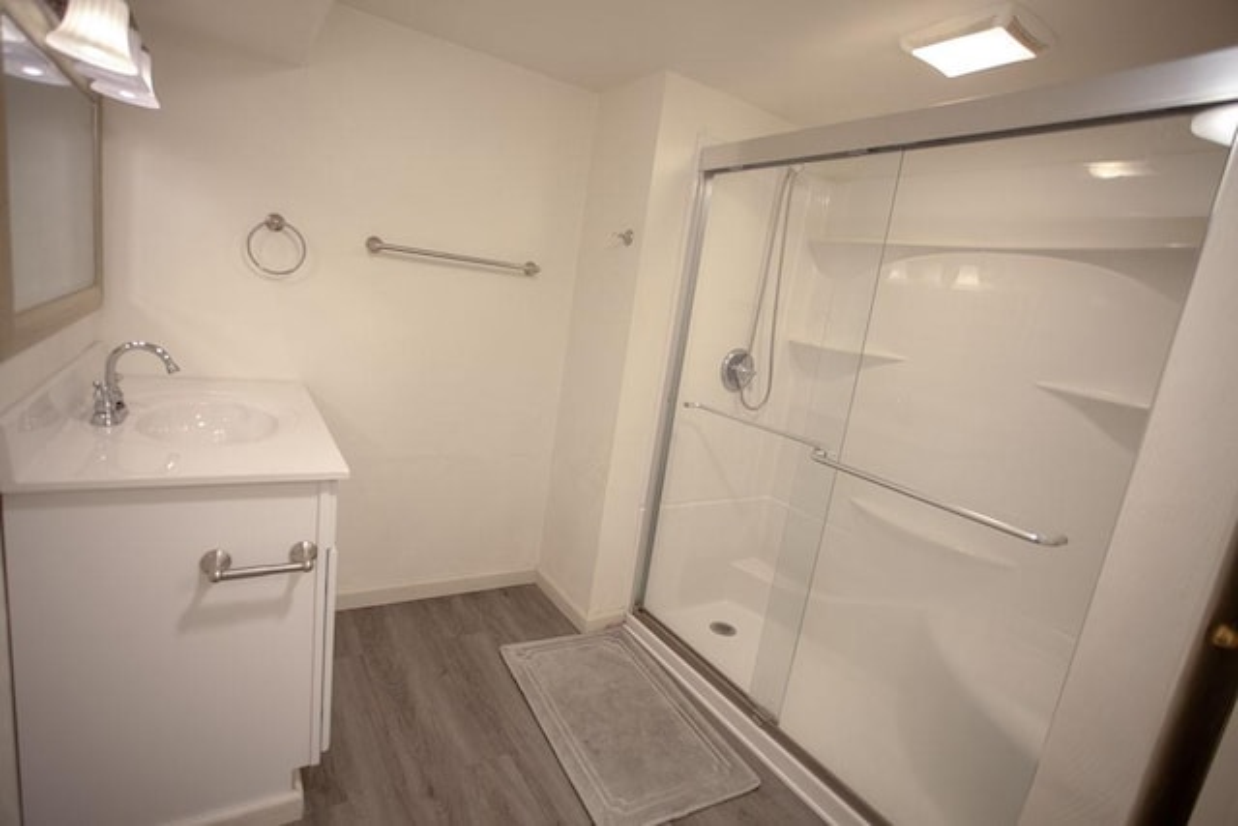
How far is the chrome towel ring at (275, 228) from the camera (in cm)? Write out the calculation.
Edge pixels: (275, 212), (275, 278)
Real size ≈ 21.3 cm
Size in the image = 278 - 212 = 66 px
Focal length ≈ 580 px
Distance from the camera = focal length · real size / size in the image = 580 · 21.3 / 66 = 187.2 cm
